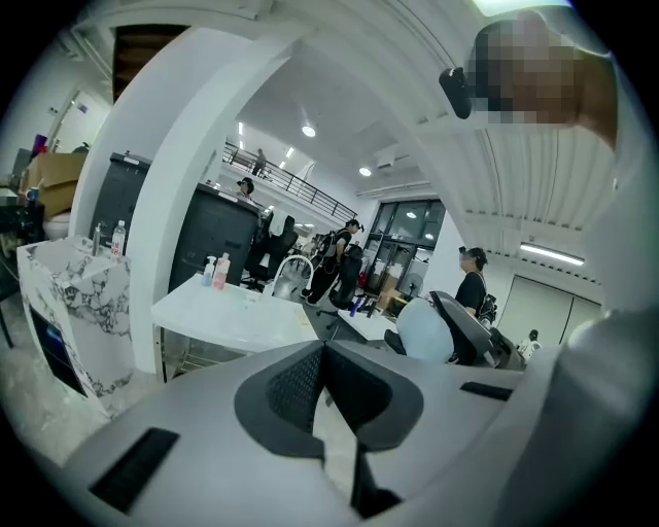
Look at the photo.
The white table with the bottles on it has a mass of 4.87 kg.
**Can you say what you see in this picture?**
A fisheye view shows a bright white indoor workspace with tables, chairs, bottles and several people, with a grey device in the foreground.

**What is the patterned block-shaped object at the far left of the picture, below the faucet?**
It is a white washstand with a dark marble pattern.

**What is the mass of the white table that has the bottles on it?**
The table's mass is 4.87 kg.

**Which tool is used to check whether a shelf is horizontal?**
A spirit level.

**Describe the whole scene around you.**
You are in a bright, white-walled indoor space with an upper level edged by a railing. Several people in dark clothes and headgear are standing around among tables and chairs, and a person with a blurred face is close by at the upper right. A marble-patterned washstand and cardboard boxes are on the left.

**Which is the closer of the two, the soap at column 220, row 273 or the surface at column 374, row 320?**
The soap at column 220, row 273 is closer.

